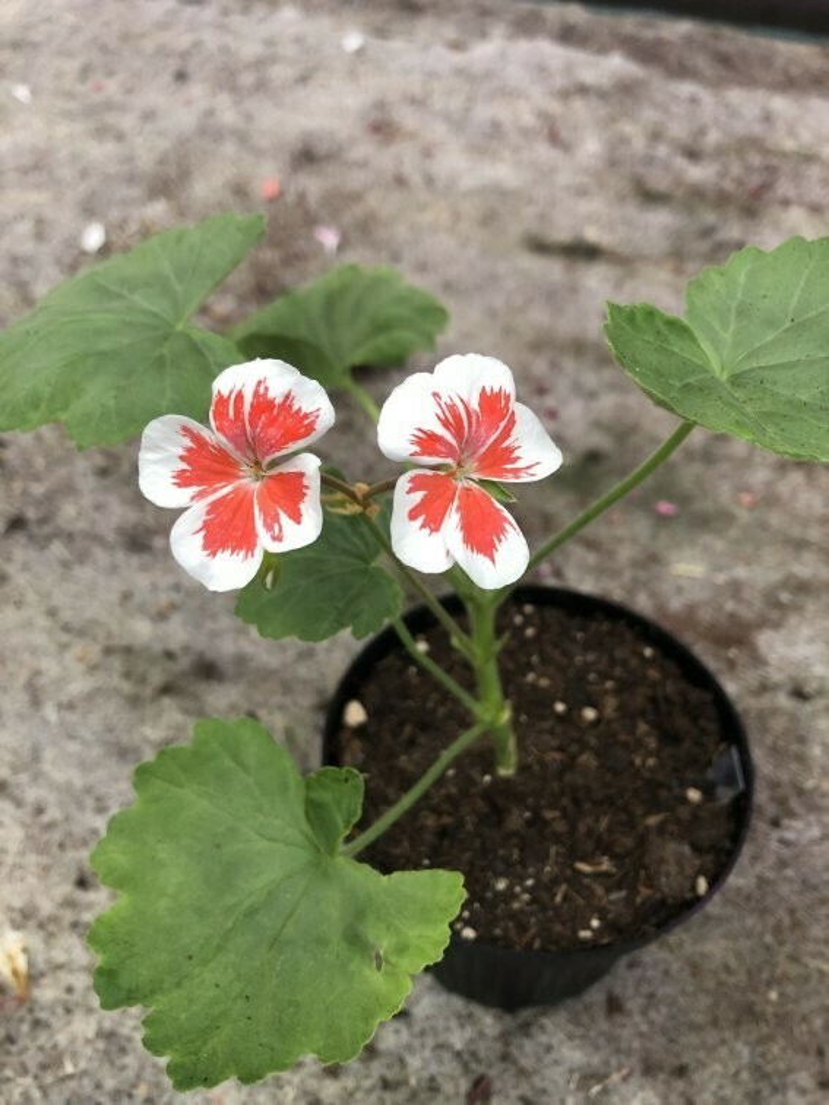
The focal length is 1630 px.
Q1. How much jaw opening does the geranium flower at pixel (239, 472) require?
(a) 8 centimeters
(b) 4 centimeters
A1. b

Q2. I'm about to grab the black plastic pot. How wide is it?
(a) 11 centimeters
(b) 46 centimeters
(c) 17 centimeters
(d) 28 centimeters
A2. a

Q3. Let's figure out how wide the pot rim is.
(a) 11 centimeters
(b) 23 centimeters
(c) 49 centimeters
(d) 5 centimeters
A3. a

Q4. how far the green leaf at pixel (253, 912) from the pot rim at pixel (649, 636)
(a) 27 centimeters
(b) 15 centimeters
(c) 48 centimeters
A4. b

Q5. What does the green leaf at pixel (253, 912) measure across?
(a) 4 centimeters
(b) 7 centimeters
A5. b

